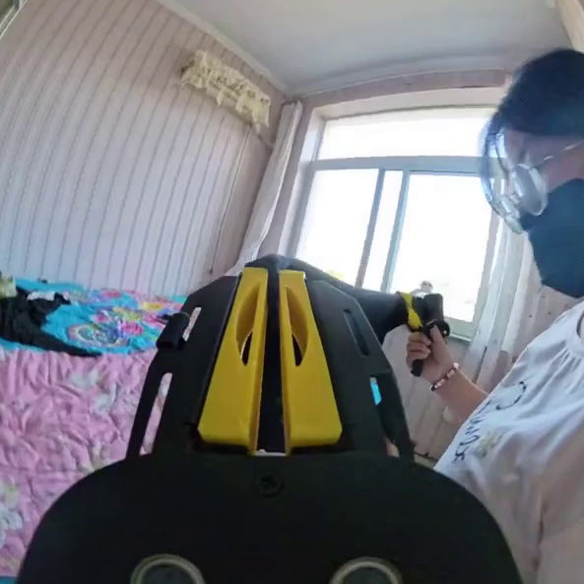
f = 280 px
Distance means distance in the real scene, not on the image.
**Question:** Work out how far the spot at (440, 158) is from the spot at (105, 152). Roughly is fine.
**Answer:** roughly 3.8 meters

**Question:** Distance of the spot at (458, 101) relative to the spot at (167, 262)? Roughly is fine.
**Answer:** Around 4.1 meters, point to point.

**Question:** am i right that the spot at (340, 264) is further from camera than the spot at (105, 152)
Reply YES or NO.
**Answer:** YES.

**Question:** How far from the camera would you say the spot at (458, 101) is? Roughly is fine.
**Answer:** Depth: 2.4 meters.

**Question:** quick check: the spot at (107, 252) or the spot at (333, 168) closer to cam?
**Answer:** The spot at (107, 252), by the look of it.

